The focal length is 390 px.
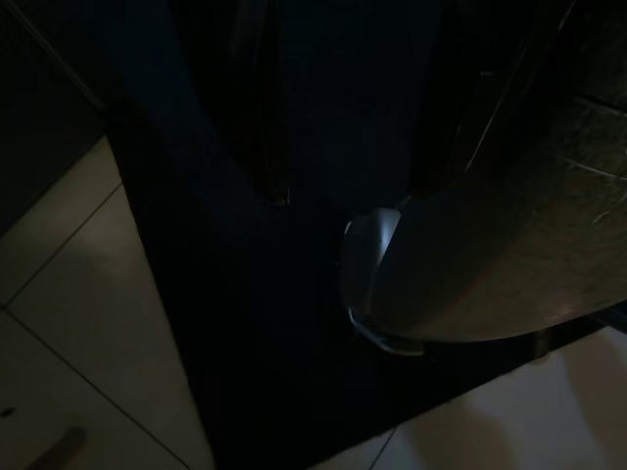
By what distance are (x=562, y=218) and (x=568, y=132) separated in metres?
0.023

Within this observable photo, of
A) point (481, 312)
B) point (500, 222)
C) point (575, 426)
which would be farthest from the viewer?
point (575, 426)

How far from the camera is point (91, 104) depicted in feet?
2.130

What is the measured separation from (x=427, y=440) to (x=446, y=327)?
0.468 meters

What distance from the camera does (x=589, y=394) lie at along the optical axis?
1.876ft

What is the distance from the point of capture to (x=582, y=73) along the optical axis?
78mm

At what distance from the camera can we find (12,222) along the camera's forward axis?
63.4 cm

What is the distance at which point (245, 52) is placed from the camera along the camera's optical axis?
0.065 meters

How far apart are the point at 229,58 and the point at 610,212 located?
0.092m

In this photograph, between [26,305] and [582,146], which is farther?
[26,305]

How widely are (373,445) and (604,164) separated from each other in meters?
0.577

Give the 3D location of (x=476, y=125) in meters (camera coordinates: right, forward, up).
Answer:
(0.032, 0.075, 0.023)

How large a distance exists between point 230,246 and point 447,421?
42.5cm

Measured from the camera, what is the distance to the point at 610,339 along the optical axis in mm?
589

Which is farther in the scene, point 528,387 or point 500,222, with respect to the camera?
point 528,387

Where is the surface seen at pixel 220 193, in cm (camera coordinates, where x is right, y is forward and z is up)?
(-15.4, 64.5, 8.4)

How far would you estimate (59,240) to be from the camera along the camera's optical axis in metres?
0.644

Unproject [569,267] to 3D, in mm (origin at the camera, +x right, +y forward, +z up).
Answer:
(74, 111, -7)

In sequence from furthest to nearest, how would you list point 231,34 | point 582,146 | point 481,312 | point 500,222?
1. point 481,312
2. point 500,222
3. point 582,146
4. point 231,34

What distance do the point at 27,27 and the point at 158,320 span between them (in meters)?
0.435

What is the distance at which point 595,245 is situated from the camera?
100 mm

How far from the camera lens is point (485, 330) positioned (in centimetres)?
16.7
